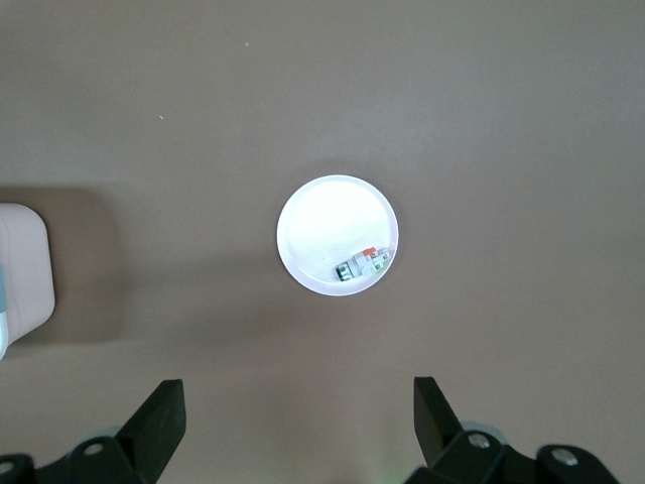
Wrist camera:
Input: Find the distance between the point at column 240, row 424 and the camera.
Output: That's 65.7 centimeters.
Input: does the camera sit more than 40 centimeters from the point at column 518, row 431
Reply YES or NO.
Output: YES
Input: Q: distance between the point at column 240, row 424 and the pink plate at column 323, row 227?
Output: Straight line: 36.3 centimeters.
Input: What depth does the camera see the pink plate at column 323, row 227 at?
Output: I'd say 60.4 centimeters.
